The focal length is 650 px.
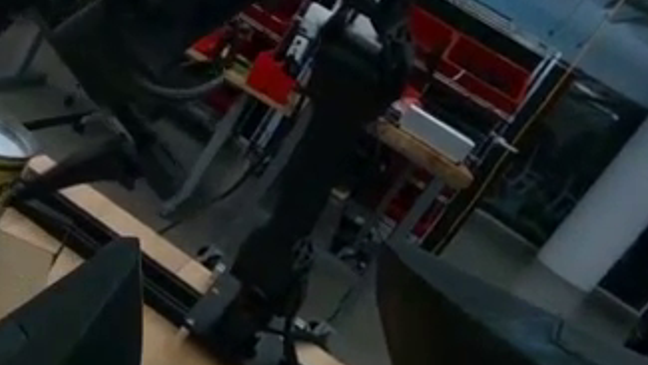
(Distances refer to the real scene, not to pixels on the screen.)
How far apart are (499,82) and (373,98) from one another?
444.0 cm

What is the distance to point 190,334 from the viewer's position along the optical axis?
0.79 m

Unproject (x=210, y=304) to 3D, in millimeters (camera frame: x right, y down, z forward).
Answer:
(-143, 151, 797)

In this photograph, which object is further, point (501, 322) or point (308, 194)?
point (308, 194)

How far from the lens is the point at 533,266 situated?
5672 mm

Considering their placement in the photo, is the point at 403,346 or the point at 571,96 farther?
the point at 571,96

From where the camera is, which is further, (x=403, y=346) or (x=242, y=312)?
(x=242, y=312)

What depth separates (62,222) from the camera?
0.81 metres

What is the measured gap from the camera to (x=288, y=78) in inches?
122.73

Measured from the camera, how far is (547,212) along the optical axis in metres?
5.64

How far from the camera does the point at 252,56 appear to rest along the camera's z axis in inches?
135.81

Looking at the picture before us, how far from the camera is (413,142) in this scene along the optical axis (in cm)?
264.5

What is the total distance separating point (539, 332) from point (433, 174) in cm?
279.4

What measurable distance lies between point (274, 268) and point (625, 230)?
540.8 centimetres

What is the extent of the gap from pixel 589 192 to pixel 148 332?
538.0 cm

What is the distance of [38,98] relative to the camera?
3.63m

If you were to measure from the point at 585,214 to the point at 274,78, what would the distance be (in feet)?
11.49

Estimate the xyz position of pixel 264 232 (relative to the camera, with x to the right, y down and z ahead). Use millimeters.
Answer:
(-71, 57, 739)

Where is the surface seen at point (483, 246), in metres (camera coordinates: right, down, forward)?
(1.243, 0.507, 5.495)

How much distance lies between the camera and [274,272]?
75.3 cm

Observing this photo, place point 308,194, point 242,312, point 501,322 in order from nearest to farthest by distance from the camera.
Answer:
1. point 501,322
2. point 308,194
3. point 242,312

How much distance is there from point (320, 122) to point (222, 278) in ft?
0.92

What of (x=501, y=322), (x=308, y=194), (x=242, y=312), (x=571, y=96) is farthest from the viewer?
(x=571, y=96)
